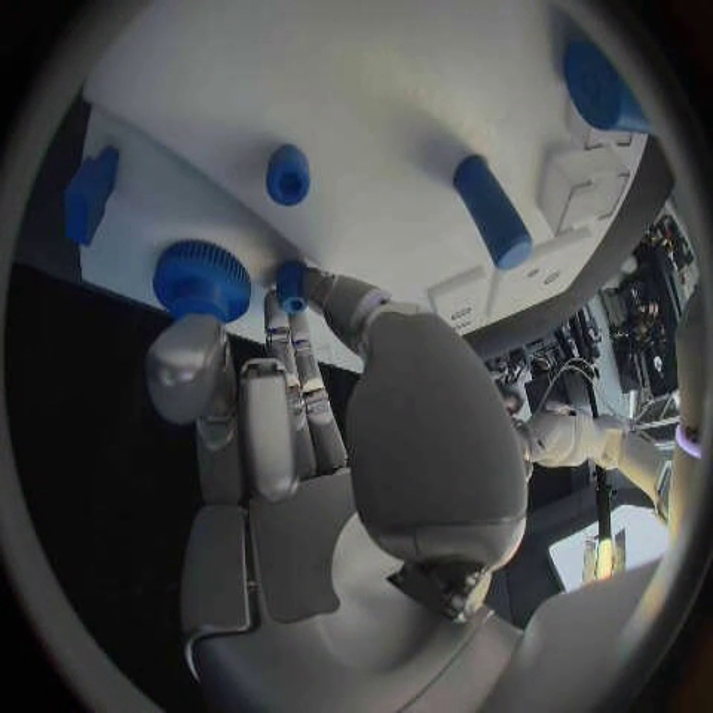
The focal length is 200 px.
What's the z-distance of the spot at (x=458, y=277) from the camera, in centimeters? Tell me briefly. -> From the viewpoint of this photo, the spot at (x=458, y=277) is 14.9 centimeters away.
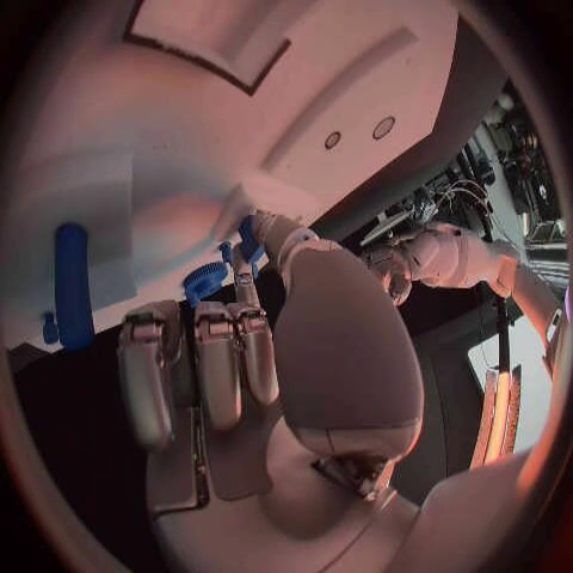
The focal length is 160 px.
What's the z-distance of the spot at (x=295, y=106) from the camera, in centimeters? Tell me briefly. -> From the viewpoint of this photo, the spot at (x=295, y=106) is 6.3 centimeters away.
